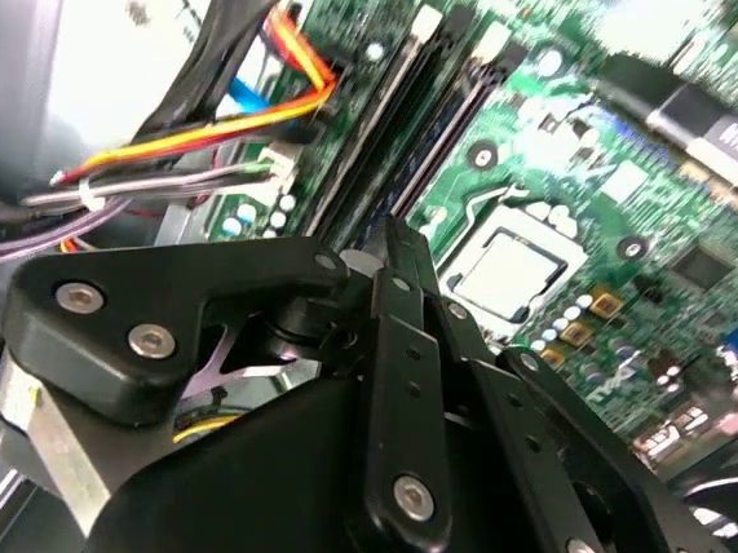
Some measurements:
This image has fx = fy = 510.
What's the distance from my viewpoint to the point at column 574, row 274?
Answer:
approximately 0.220 meters
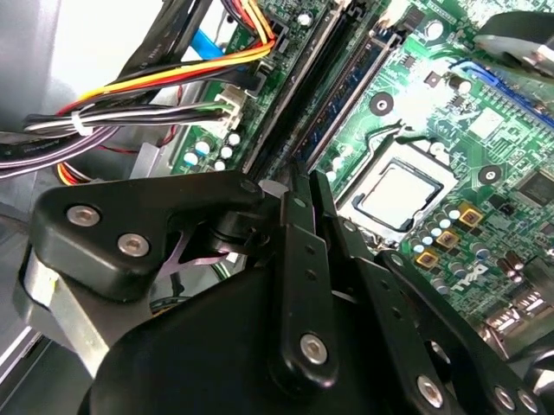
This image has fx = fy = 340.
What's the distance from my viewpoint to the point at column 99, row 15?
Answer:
approximately 0.179 meters
